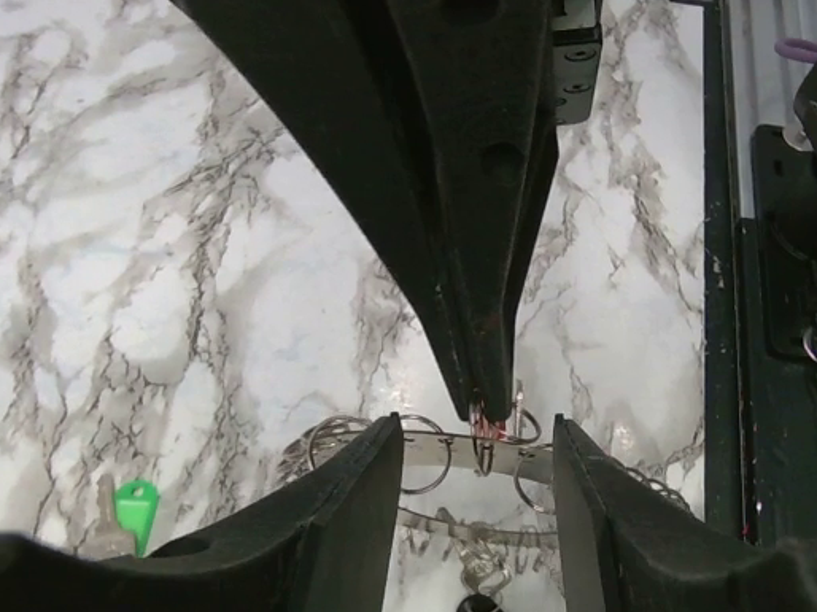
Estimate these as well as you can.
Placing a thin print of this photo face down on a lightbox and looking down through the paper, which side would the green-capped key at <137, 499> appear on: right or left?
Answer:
right
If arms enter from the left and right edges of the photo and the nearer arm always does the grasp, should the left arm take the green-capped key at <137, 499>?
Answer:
yes
